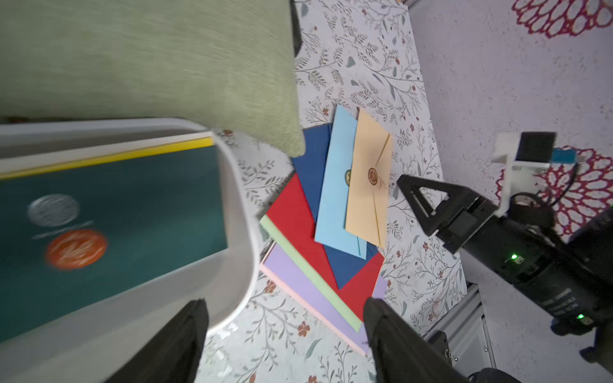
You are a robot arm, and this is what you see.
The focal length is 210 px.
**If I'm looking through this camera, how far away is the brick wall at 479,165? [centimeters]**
Not visible

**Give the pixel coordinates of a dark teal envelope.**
132,205

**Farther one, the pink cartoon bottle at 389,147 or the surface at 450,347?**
Pink cartoon bottle not visible

